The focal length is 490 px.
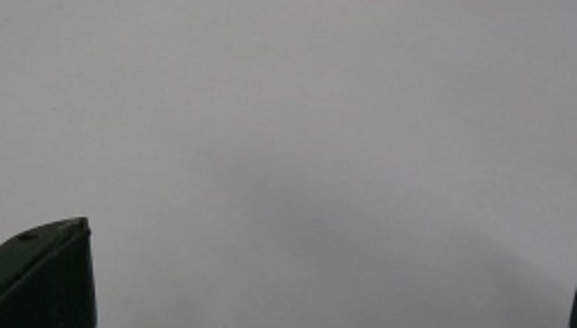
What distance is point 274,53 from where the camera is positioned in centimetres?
20.7

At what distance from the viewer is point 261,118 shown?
182 mm

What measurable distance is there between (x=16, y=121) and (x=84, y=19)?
2.65 inches

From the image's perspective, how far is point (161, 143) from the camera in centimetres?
17.6

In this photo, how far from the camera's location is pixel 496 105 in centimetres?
18.0

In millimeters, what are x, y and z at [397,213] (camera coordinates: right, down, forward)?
(33, 15, 151)

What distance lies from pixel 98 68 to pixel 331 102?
0.099 m

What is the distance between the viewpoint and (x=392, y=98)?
7.29 inches

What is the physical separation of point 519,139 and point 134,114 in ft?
0.453

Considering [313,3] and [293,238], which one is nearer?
[293,238]

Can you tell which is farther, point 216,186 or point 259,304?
point 216,186

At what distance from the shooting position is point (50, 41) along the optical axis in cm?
22.1

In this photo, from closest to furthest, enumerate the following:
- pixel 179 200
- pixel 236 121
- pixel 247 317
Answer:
pixel 247 317 < pixel 179 200 < pixel 236 121

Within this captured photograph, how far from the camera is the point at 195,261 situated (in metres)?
0.143

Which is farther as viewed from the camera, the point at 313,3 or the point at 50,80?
the point at 313,3

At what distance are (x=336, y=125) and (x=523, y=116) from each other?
6.6 cm

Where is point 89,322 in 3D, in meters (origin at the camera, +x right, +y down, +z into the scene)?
(-0.029, 0.023, 0.070)

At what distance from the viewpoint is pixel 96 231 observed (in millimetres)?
152

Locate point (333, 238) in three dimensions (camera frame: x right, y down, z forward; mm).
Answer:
(13, 22, 146)

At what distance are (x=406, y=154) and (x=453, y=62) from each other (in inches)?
2.15

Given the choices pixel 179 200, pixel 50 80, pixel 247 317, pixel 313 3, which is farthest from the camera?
pixel 313 3

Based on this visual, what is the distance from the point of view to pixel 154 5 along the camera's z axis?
23.6cm

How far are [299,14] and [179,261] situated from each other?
13.0cm
